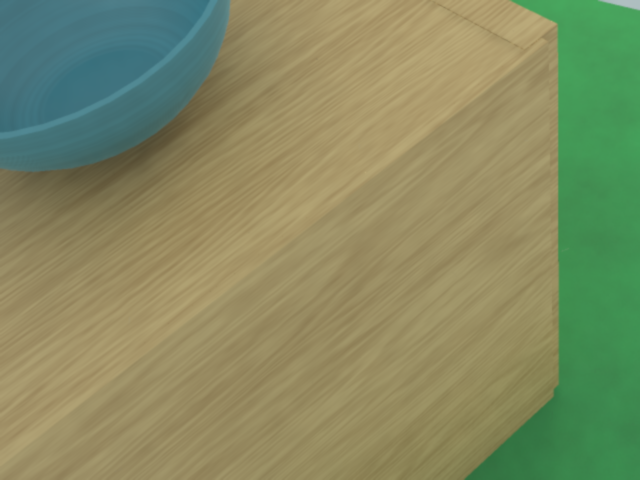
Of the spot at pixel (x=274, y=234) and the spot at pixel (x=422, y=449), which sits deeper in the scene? The spot at pixel (x=422, y=449) is more distant.
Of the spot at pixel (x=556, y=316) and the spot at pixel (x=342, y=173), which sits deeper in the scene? The spot at pixel (x=556, y=316) is more distant.
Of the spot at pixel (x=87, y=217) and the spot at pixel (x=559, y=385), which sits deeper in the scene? The spot at pixel (x=559, y=385) is more distant.
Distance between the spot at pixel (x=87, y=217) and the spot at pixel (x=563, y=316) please Close to 37.3 cm.
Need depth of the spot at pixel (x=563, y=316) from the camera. It's 56.5 cm away.
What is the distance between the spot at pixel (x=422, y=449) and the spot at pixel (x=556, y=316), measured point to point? Somewhere around 11.0 cm.
